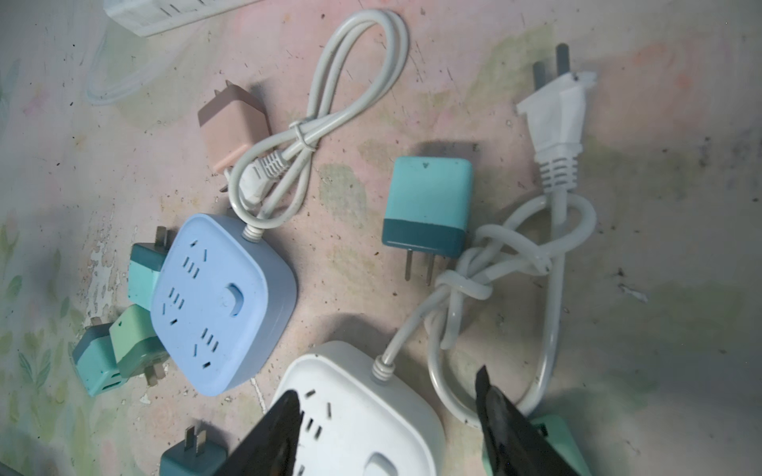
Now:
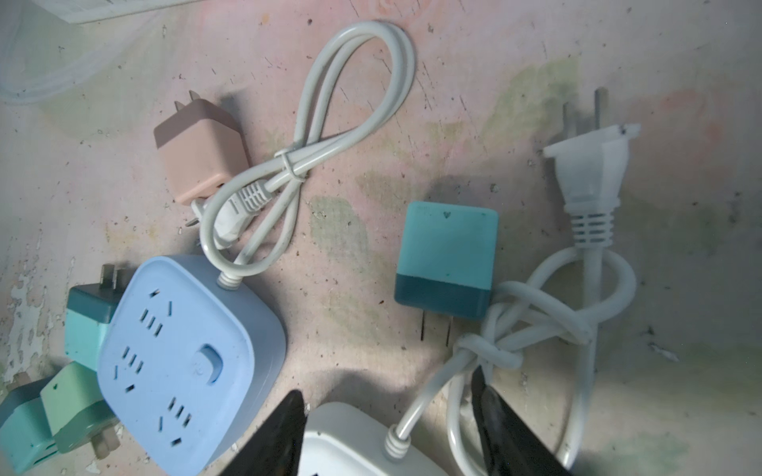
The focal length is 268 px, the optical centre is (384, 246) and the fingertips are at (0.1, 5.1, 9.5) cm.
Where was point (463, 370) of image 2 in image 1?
[441, 304]
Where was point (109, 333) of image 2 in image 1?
[159, 278]
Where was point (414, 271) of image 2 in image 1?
[397, 214]
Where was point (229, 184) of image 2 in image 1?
[251, 149]
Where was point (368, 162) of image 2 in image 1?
[368, 132]
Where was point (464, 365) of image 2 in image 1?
[441, 298]
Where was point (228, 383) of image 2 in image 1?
[247, 315]
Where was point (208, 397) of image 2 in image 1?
[231, 327]
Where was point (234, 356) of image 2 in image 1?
[252, 292]
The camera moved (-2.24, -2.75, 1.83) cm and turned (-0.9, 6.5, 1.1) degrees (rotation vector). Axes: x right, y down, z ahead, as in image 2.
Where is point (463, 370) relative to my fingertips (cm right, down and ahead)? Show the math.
In image 1: (441, 304)
Lens distortion: small
With the camera's turn undone = (441, 304) rotated by (0.9, -6.5, -1.1) degrees = (411, 298)
Shift in y = 298 - 370 = -72 px
Pixels from centre = 298 - 246 = 52 px
Depth = (focal length * move down - pixels from centre * move ahead) / shift = (268 * (-2.75) - 52 * 1.83) / (-72) = (-737 - 95.16) / (-72) = -832.16 / (-72) = 11.6 cm
Right of the camera ~ 3.4 cm
Down from the camera ~ 5.0 cm
Offset = (right, down, depth) - fingertips = (3.4, 5.0, 11.6) - (0.1, 5.1, 9.5) = (3.3, -0.1, 2.1) cm
Between the fingers? no
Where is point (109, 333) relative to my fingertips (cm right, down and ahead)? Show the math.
In image 1: (159, 278)
Lens distortion: small
With the camera's turn undone = (159, 278) rotated by (0.9, -6.5, -1.1) degrees = (103, 282)
Shift in y = 282 - 333 = -51 px
Pixels from centre = 282 - 246 = 36 px
Depth = (focal length * move down - pixels from centre * move ahead) / shift = (268 * (-2.75) - 36 * 1.83) / (-51) = (-737 - 65.88) / (-51) = -802.88 / (-51) = 15.7 cm
Right of the camera ~ -16.2 cm
Down from the camera ~ 4.7 cm
Offset = (right, down, depth) - fingertips = (-16.2, 4.7, 15.7) - (0.1, 5.1, 9.5) = (-16.3, -0.4, 6.2) cm
Between the fingers? no
